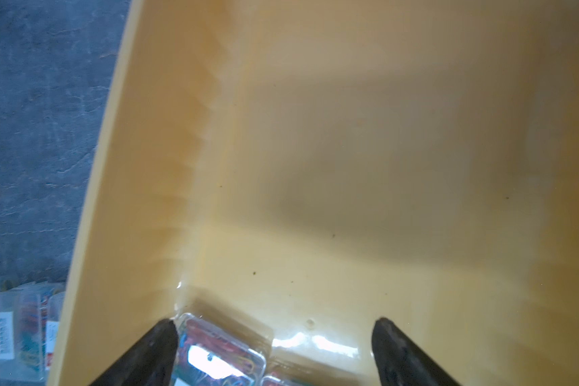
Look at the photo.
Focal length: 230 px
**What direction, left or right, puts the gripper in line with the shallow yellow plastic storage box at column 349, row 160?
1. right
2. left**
1

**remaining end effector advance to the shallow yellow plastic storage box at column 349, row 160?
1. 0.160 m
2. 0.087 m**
2

